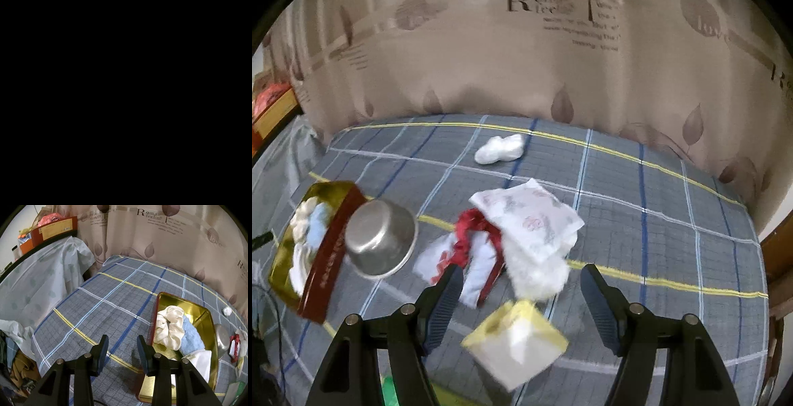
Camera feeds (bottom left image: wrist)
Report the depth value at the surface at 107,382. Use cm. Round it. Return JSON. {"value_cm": 14}
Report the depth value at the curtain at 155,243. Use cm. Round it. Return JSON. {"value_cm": 35}
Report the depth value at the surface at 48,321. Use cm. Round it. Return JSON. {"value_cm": 20}
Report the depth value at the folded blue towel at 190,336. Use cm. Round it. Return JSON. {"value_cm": 16}
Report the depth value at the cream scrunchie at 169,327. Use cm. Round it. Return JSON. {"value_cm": 17}
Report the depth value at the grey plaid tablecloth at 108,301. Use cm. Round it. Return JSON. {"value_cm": 26}
